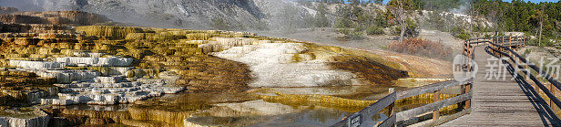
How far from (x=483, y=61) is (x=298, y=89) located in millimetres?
7250

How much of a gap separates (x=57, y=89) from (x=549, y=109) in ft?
38.5

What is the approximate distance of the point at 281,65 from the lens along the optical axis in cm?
1734

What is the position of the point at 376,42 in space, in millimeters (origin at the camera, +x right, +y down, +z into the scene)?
(8404, -1831, 38830)

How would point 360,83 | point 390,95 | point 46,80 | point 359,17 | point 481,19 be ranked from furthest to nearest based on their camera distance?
point 481,19
point 359,17
point 360,83
point 46,80
point 390,95

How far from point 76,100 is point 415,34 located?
38283 mm

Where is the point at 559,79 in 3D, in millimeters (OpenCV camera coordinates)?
(16922, 939, 26844)

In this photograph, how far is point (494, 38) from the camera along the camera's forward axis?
25.0 m

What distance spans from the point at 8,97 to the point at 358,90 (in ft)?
31.6

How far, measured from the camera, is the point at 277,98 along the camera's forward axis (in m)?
12.2

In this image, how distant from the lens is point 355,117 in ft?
14.1

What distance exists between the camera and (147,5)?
1975 inches

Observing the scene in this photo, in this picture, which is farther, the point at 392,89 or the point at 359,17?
the point at 359,17

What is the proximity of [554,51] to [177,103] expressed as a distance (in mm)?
38311

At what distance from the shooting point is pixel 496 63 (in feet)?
49.9

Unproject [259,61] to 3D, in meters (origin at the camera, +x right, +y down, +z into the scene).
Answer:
(-0.87, -0.07, 18.08)

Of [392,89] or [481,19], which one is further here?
[481,19]

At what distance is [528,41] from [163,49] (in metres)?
41.8

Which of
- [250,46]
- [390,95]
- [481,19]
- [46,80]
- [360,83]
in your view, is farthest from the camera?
[481,19]

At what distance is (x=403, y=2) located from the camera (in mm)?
38794

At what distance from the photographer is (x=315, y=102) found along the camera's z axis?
39.0ft

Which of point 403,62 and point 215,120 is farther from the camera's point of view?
point 403,62

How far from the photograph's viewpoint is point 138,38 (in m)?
21.8
